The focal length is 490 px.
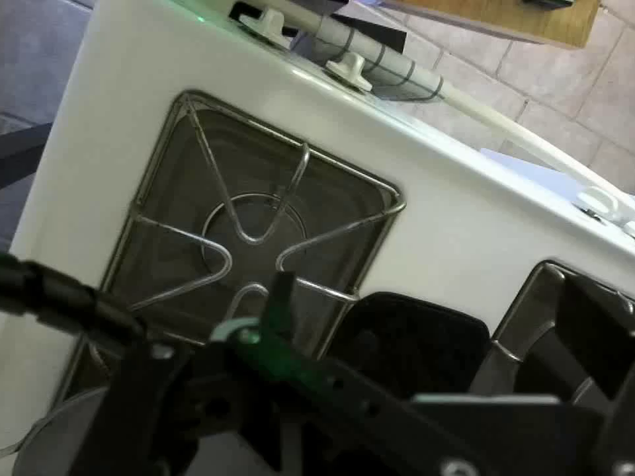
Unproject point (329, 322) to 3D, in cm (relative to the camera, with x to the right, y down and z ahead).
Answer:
(1.2, 8.4, 48.2)

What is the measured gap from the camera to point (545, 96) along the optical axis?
1.582 meters

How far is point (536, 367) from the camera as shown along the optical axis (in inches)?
18.75

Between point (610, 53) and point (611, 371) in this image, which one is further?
point (610, 53)

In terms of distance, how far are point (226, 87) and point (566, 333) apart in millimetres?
331

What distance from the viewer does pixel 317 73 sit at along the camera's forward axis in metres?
0.427

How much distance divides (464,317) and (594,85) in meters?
1.467

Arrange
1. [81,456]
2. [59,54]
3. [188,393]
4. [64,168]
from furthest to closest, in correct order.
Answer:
1. [59,54]
2. [64,168]
3. [188,393]
4. [81,456]

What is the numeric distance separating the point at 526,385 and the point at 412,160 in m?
0.260

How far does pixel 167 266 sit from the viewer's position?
0.439 meters

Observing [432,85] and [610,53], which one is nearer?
[432,85]

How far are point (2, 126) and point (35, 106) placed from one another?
97 mm

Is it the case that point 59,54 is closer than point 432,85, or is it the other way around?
point 432,85

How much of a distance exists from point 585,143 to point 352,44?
4.993 ft

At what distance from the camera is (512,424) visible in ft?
0.291

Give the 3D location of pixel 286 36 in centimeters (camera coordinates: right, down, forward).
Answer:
(-2.9, -18.6, 45.1)

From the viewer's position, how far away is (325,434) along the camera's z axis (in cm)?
8.5

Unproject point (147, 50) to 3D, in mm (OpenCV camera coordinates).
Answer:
(-132, -146, 383)

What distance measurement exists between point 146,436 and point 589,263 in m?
0.536

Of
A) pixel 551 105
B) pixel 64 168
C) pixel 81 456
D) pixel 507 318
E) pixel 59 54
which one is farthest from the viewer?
pixel 551 105

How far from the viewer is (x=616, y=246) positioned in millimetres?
510

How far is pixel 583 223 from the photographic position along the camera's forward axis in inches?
19.50

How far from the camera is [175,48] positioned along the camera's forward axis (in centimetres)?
38.6
